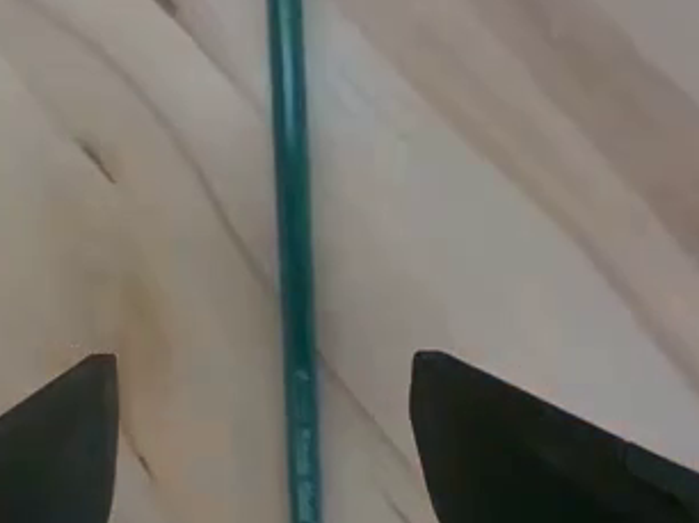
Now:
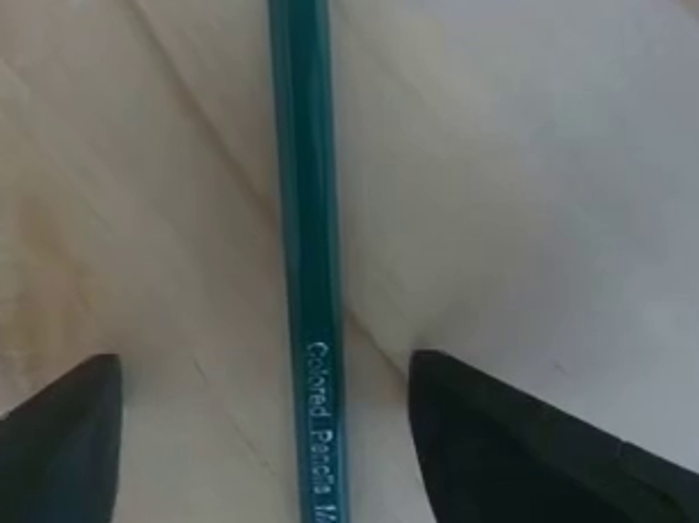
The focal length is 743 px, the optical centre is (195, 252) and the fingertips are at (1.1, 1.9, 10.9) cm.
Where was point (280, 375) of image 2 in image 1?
[275, 395]
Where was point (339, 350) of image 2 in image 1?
[314, 377]
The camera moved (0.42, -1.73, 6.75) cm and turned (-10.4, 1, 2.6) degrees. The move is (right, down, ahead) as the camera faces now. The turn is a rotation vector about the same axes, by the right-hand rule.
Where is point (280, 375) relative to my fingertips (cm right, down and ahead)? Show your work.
Same point in image 1: (275, 395)
Lens distortion: small
Without the rotation = (275, 395) rotated by (10.4, -1, -2.6) degrees = (264, 255)
Disparity in y = 255 - 375 = -120 px
Pixels from centre = 255 - 252 = 3 px
Depth = (focal length * move down - pixels from centre * move ahead) / disparity = (743 * (-1.73) - 3 * 6.75) / (-120) = (-1285.39 - 20.25) / (-120) = -1305.64 / (-120) = 10.9 cm
Right of the camera = (x - centre x) * depth / focal length = (280 - 195) * 10.9 / 743 = 1.2 cm
Down from the camera = (y - centre y) * depth / focal length = (375 - 252) * 10.9 / 743 = 1.8 cm
Offset = (right, down, depth) - fingertips = (1.2, 1.8, 10.9) - (1.1, 1.9, 10.9) = (0.1, -0.1, 0.0) cm
If I closed now, would that point be between the fingertips? yes
